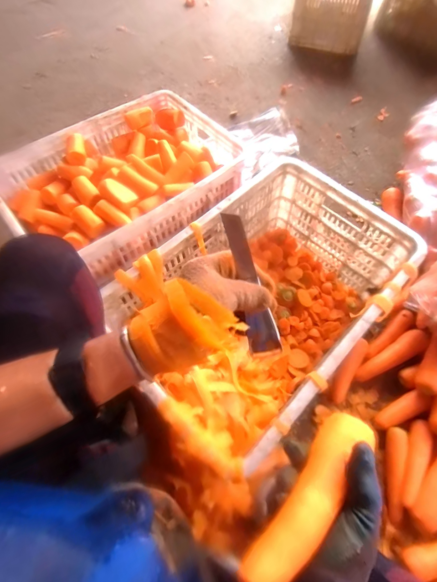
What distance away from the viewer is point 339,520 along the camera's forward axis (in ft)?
0.98

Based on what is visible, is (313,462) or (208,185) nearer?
(313,462)

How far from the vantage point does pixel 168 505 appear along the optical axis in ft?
1.30

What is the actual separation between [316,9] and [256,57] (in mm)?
325

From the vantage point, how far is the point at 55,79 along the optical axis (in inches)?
49.72

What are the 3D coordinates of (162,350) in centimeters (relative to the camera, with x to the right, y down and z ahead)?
(-4.9, 5.2, 30.3)

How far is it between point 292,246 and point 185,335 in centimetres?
60.4

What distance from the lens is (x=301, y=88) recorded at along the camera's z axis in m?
1.27

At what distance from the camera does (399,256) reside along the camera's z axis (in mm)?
625

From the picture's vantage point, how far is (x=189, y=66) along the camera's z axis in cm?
130.6

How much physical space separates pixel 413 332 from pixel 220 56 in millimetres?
1363

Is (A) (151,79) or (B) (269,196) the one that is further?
(A) (151,79)

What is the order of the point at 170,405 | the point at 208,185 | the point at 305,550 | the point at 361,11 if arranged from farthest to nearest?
the point at 361,11 > the point at 208,185 > the point at 170,405 > the point at 305,550

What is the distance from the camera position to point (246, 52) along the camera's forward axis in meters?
1.38

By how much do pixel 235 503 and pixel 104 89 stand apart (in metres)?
1.43

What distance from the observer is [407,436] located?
26.01 inches

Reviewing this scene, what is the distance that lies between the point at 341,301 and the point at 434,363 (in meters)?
0.23

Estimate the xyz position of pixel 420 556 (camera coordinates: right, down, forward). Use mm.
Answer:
(362, 467, 593)

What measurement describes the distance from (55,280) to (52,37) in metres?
1.66

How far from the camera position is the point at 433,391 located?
0.66 m

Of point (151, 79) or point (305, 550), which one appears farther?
point (151, 79)

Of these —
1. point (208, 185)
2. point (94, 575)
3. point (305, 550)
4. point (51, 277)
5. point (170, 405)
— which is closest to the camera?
point (94, 575)

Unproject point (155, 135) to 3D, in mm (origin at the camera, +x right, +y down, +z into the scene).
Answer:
(-169, -429, 845)
